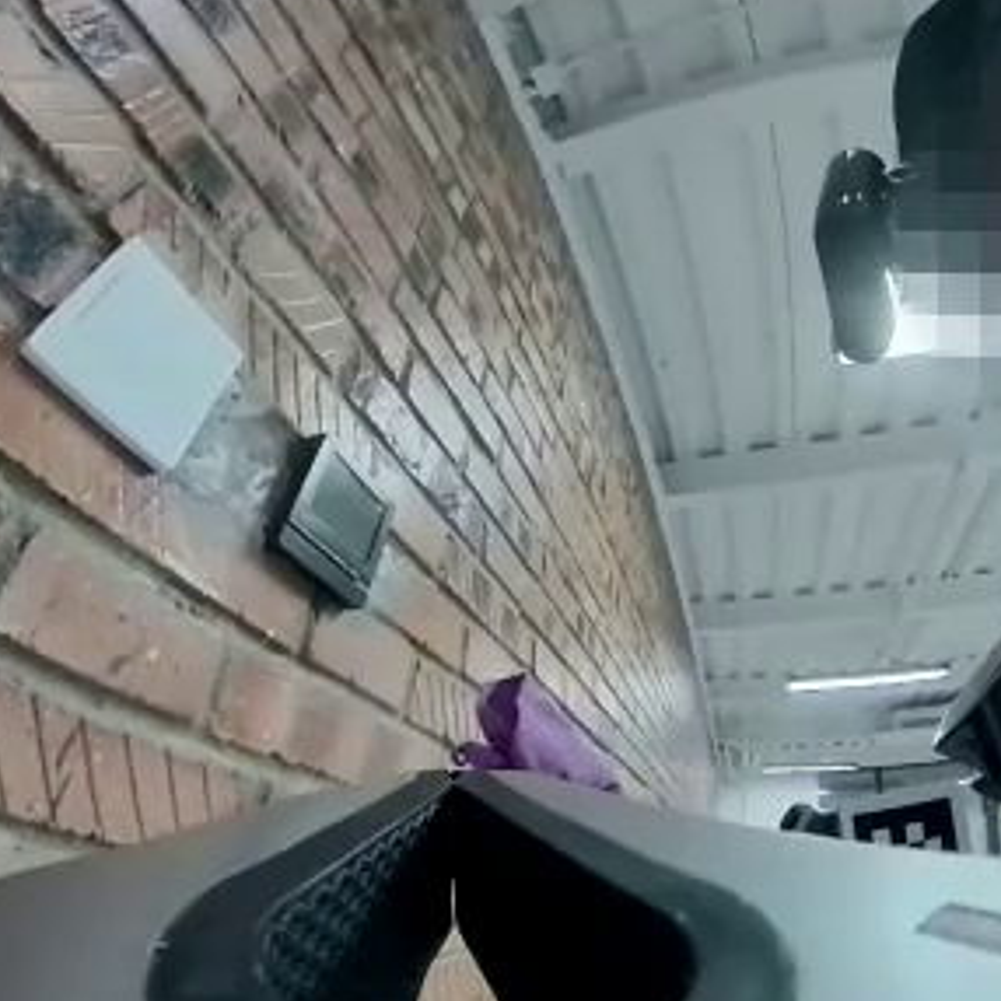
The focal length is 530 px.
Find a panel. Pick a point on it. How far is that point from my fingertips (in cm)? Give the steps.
Where the fingertips would meet: pixel (468, 729), depth ≈ 11.0 cm
Panel: pixel (341, 519), depth ≈ 34.6 cm
Ahead = object depth − fingertip depth = 34.6 − 11.0 = 23.6 cm
Right of the fingertips ≈ -6.8 cm
Down from the fingertips ≈ -3.2 cm
Total distance = √(ahead² + right² + down²) = √(23.6² + (-6.8)² + (-3.2)²) = 24.8 cm
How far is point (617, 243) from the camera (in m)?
1.467
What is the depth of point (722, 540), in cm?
241.0
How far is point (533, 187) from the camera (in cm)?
94.7
